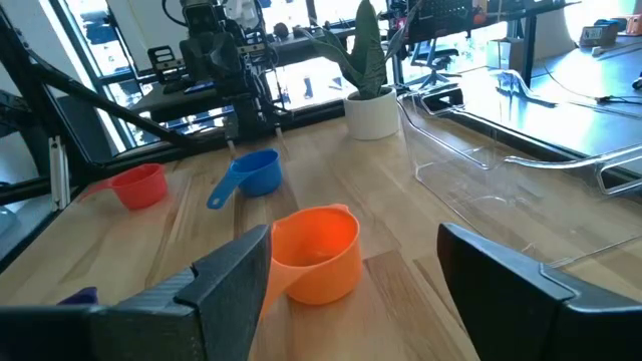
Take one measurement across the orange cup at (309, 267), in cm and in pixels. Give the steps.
Actual span ≈ 8.9 cm
Endpoints: (298, 211), (317, 305)
Apparent span = sqrt((317 - 298)^2 + (305 - 211)^2) = 96 px
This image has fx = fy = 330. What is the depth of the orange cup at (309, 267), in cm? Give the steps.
Depth = focal length * actual span / apparent span = 330 * 8.9 / 96 = 30.6 cm
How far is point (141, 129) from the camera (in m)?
0.68
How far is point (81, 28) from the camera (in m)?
2.73
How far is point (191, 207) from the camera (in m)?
0.50
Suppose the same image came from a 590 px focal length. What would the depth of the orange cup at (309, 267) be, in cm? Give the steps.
Depth = focal length * actual span / apparent span = 590 * 8.9 / 96 = 54.7 cm
